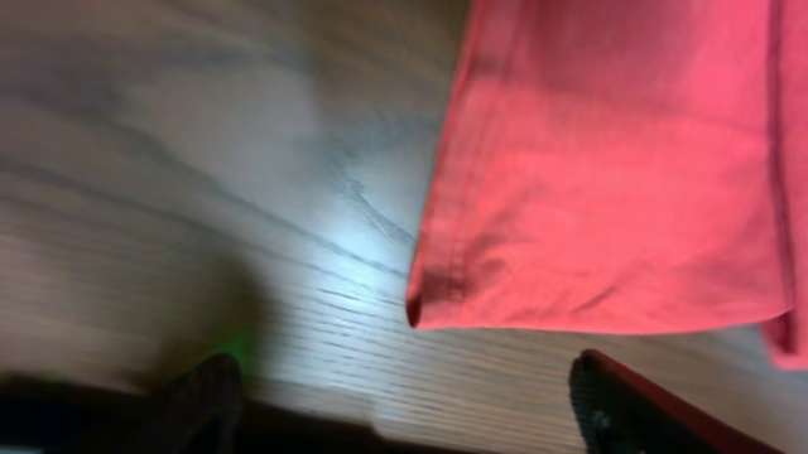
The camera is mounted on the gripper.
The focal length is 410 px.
**How far is the red cloth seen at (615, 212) from the end of the gripper fingers?
(1) 4 centimetres (2) 3 centimetres (3) 14 centimetres (4) 8 centimetres**
3

